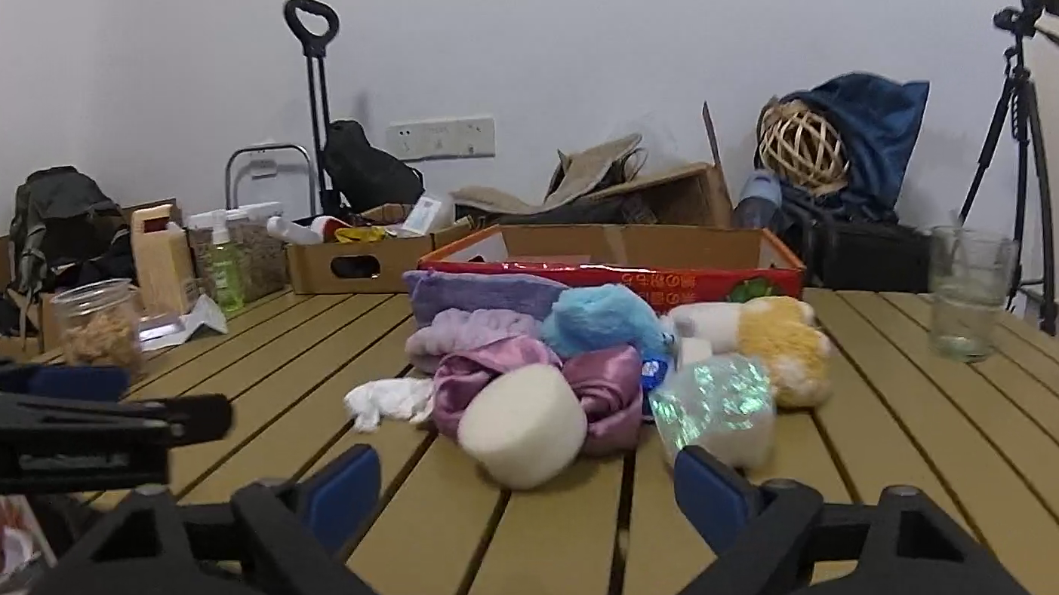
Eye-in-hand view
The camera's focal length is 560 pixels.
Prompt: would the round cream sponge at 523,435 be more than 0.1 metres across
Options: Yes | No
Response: No

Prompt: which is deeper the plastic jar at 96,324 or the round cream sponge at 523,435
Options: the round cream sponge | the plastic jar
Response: the plastic jar

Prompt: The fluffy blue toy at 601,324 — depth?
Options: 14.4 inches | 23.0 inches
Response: 14.4 inches

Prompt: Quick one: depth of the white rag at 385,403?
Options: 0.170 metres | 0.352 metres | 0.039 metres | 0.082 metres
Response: 0.352 metres

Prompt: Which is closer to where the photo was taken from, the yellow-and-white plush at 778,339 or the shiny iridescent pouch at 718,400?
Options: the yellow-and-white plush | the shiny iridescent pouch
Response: the shiny iridescent pouch

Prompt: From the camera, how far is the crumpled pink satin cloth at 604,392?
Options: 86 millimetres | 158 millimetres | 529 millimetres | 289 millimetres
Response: 289 millimetres

